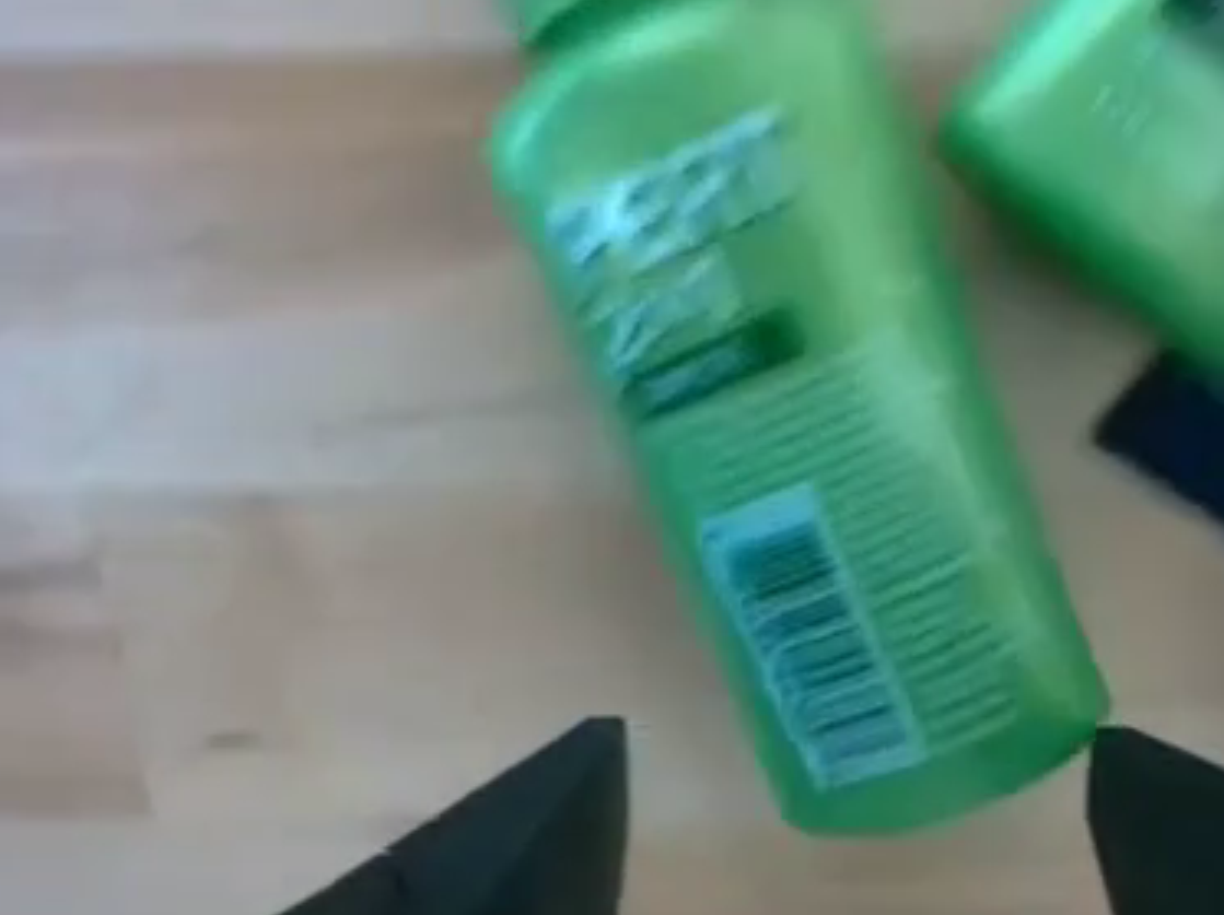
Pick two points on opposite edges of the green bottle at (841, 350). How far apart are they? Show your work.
Physical span ~ 3.3 cm
Endpoints: (629, 444), (956, 300)
Span in the image = sqrt((956 - 629)**2 + (444 - 300)**2) = 357 px
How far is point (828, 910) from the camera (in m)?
0.15
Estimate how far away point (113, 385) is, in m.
0.12
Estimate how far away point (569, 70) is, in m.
0.09
